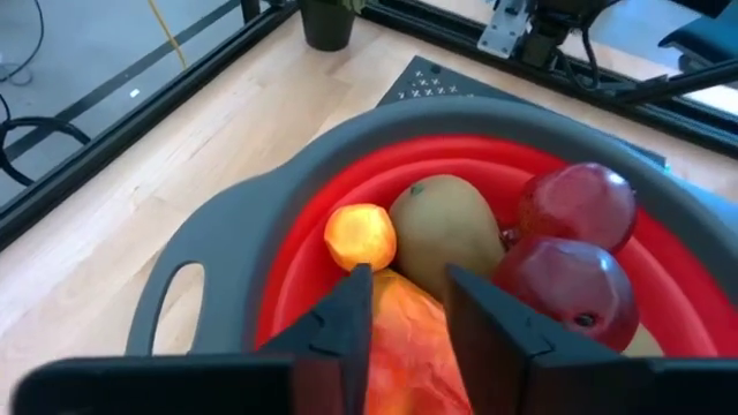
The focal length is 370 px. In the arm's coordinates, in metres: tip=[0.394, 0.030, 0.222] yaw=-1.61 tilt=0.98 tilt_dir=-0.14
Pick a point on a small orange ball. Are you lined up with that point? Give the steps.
Small orange ball: at (360, 235)
Where the gripper would land if lowered vertically: (385, 318)
Offset right in the picture ≈ -0.011 m
Offset up in the picture ≈ 0.027 m
Picture right, in the arm's axes = (cos(yaw), sin(yaw)) = (cos(-1.61), sin(-1.61)) = (-0.039, -0.999)
Picture up, in the arm's axes = (-sin(yaw), cos(yaw)) = (0.999, -0.039)
Move = offset right × picture right + offset up × picture up = -0.011 × (-0.039, -0.999) + 0.027 × (0.999, -0.039) = (0.027, 0.010) m
New position = tip + move = (0.394, 0.030) + (0.027, 0.010) = (0.421, 0.040) m
Distance to move = √(0.027² + 0.010²) = 0.029 m
Lined up (within 0.02 m)? 0.029 ≥ 0.02, so no
